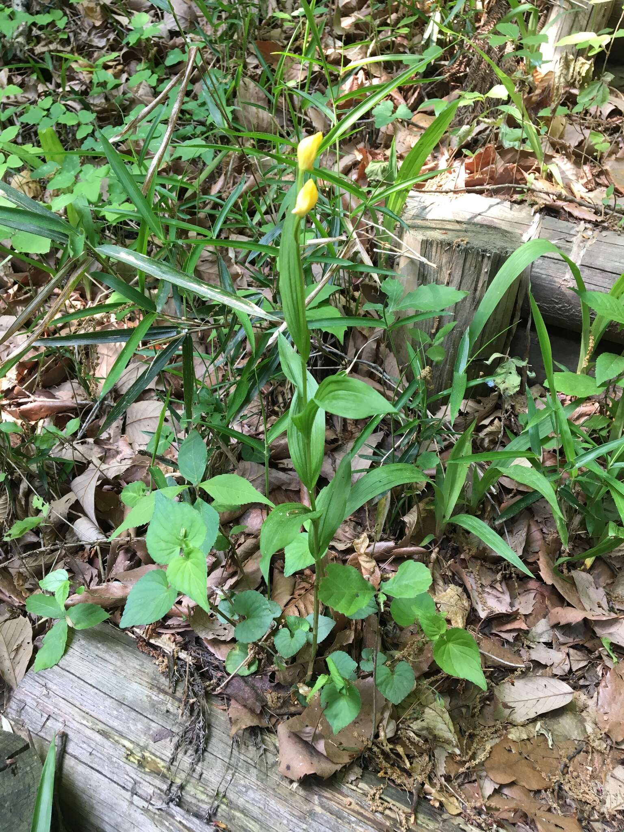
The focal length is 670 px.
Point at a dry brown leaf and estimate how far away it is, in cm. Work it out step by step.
Position in the image: (531, 696)
Edge pixels: (500, 700), (573, 691)
Size in pixels = √((573 - 500)² + (700 - 691)²) = 74 px
Physical size ≈ 7.0 cm
Distance = focal length · physical size / size in pixels = 670 · 7.0 / 74 = 63.4 cm
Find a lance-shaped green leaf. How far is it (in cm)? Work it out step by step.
Position in the image: (182, 280)
Edge pixels: (100, 245), (274, 319)
Size in pixels = √((274 - 100)² + (319 - 245)²) = 189 px
Physical size ≈ 16.3 cm
Distance = focal length · physical size / size in pixels = 670 · 16.3 / 189 = 57.8 cm
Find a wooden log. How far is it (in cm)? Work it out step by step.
Position in the image: (462, 273)
Edge pixels: (453, 221), (470, 376)
Size in pixels = √((470 - 453)² + (376 - 221)²) = 156 px
Physical size ≈ 18.3 cm
Distance = focal length · physical size / size in pixels = 670 · 18.3 / 156 = 78.6 cm
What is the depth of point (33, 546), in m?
0.81
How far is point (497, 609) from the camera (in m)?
0.69
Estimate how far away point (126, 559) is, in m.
0.76
